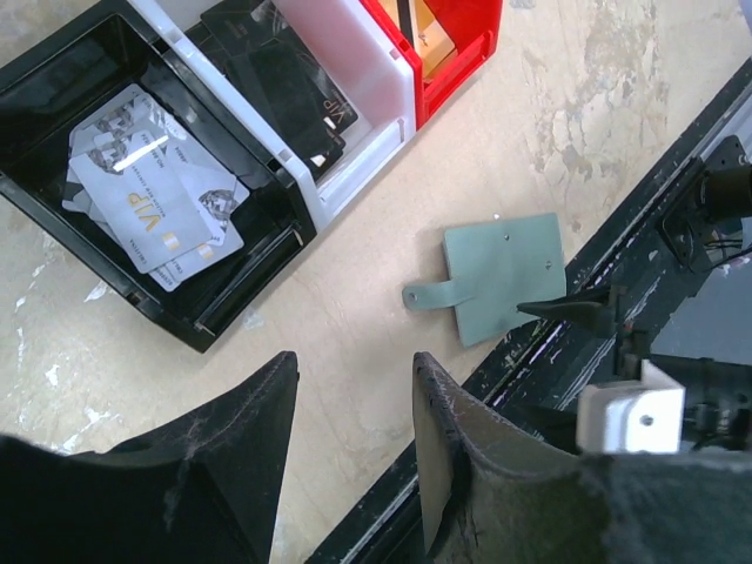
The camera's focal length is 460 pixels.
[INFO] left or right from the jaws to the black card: left
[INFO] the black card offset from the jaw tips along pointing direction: 10 inches
